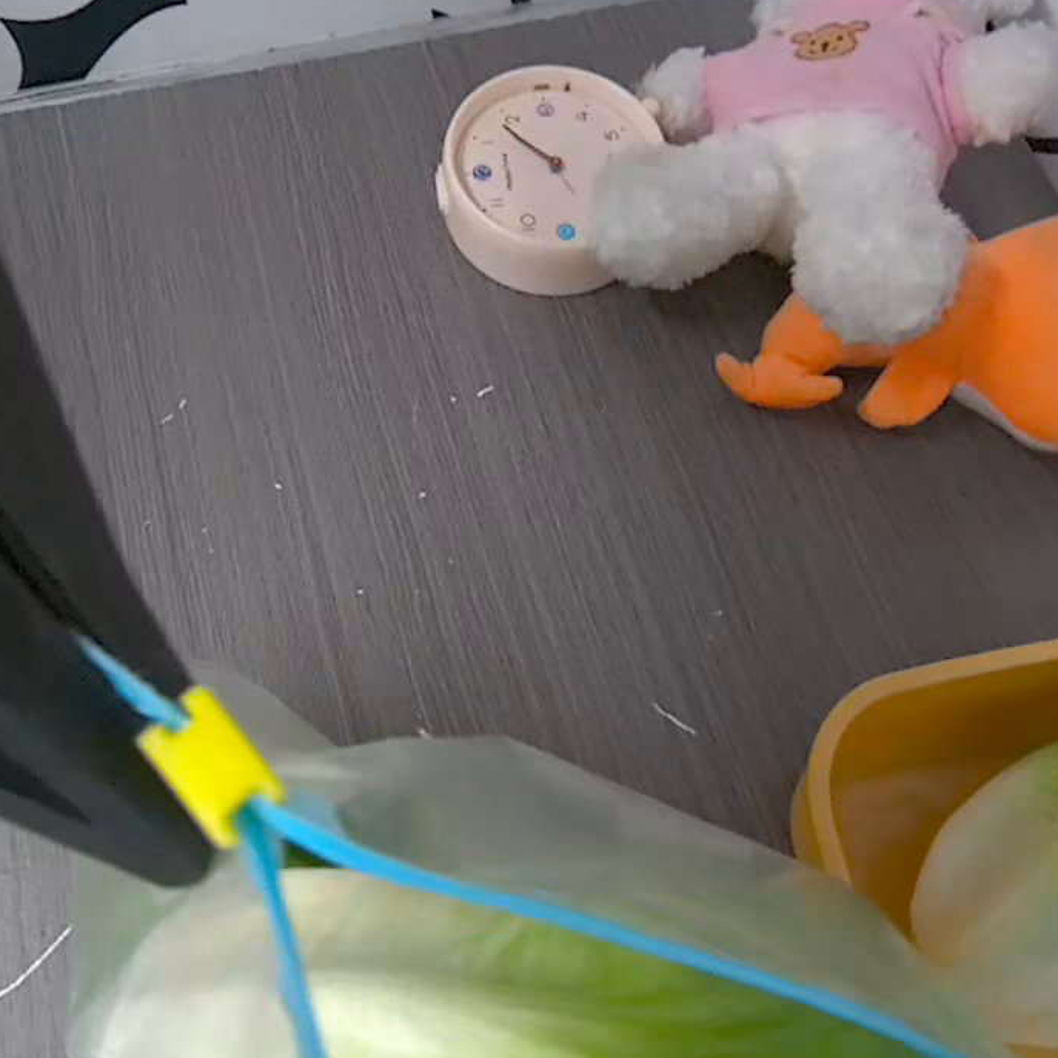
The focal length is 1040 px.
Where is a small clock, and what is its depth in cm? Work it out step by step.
Position in the image: (545, 122)
Edge pixels: (498, 280), (580, 69)
Apparent size = sqrt((580 - 498)**2 + (280 - 69)**2) = 226 px
Physical size ~ 13.2 cm
Distance = focal length * physical size / apparent size = 1040 * 13.2 / 226 = 60.7 cm
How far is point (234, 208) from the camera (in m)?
0.589
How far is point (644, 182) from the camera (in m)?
0.489
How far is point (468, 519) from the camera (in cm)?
51.7
